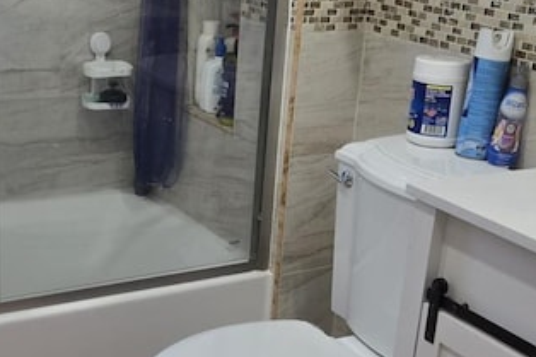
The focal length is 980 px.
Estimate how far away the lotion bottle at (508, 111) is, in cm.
196.5
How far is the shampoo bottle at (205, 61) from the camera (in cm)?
257.7
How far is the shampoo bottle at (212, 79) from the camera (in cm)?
259.0
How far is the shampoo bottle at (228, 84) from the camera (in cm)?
255.1
